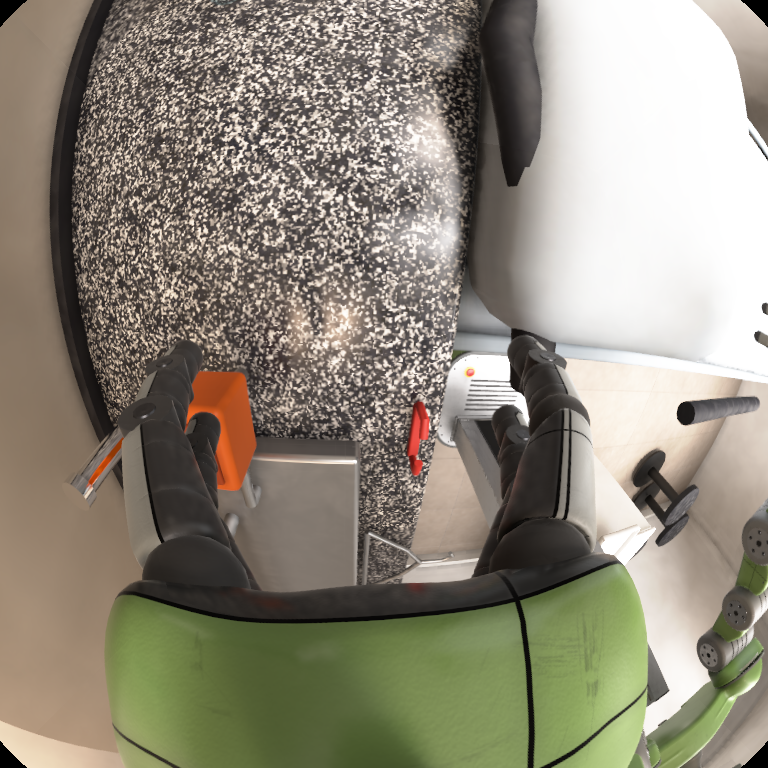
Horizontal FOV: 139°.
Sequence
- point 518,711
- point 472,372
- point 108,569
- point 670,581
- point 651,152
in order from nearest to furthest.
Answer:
point 518,711, point 651,152, point 108,569, point 472,372, point 670,581

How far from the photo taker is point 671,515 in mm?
1539

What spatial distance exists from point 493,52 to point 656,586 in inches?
136.55

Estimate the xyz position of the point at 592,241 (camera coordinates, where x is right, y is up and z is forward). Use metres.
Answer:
(0.188, 0.129, 0.222)

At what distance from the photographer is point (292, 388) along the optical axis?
420 mm

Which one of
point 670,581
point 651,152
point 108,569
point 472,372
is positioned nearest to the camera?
point 651,152

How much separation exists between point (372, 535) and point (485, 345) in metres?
0.409

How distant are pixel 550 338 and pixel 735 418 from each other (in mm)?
3958

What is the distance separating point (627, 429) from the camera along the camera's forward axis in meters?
1.784

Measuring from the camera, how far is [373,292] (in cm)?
37.0

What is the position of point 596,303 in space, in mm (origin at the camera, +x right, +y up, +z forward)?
(206, 78, 251)

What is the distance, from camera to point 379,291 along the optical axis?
0.370 m

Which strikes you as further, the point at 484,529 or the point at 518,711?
the point at 484,529

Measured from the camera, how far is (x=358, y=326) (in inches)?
15.27

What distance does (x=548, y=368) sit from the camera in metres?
0.099

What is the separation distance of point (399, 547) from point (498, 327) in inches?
18.54

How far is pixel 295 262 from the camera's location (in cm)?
34.4

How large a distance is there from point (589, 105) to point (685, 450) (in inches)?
138.27

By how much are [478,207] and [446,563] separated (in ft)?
7.925

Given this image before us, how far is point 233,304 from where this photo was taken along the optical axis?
14.13 inches

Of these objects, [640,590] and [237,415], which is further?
[640,590]

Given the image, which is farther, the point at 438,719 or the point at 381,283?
the point at 381,283

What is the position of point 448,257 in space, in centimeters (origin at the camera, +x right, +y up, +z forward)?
(7.8, 15.3, 35.5)
